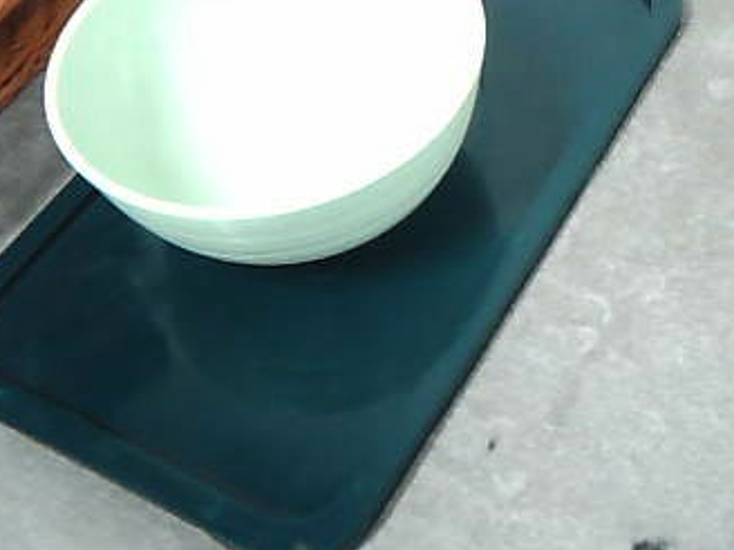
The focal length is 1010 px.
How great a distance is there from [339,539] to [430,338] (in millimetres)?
70

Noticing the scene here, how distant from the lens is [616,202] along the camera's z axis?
1.113ft

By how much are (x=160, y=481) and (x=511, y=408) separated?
4.16 inches

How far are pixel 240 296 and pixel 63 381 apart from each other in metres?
0.061

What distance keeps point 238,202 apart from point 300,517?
11.5 centimetres

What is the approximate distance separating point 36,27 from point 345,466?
0.206 m

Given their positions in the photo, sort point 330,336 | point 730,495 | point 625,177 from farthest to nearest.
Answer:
point 625,177 → point 330,336 → point 730,495

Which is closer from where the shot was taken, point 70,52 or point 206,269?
point 70,52

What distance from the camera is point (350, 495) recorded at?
0.941 feet

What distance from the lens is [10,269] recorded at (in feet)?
1.171

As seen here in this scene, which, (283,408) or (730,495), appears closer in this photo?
(730,495)

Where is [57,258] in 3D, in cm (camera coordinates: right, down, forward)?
(-10.5, -0.5, 36.0)

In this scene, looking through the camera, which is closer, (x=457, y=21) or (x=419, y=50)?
(x=457, y=21)

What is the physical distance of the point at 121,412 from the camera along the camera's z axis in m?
0.320

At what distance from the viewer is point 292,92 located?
0.362 metres

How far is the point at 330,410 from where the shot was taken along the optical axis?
30.7 centimetres

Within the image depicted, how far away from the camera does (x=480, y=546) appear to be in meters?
0.279

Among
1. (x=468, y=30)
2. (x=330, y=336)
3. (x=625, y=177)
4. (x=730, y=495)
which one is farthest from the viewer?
(x=625, y=177)

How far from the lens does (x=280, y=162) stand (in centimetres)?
35.6

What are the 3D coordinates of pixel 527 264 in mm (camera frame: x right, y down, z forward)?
(52, -3, 324)

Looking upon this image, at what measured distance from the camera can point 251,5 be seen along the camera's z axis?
1.165 ft

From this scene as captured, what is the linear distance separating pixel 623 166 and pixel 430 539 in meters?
0.149

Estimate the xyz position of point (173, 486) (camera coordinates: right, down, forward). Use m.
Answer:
(-0.056, 0.062, 0.298)
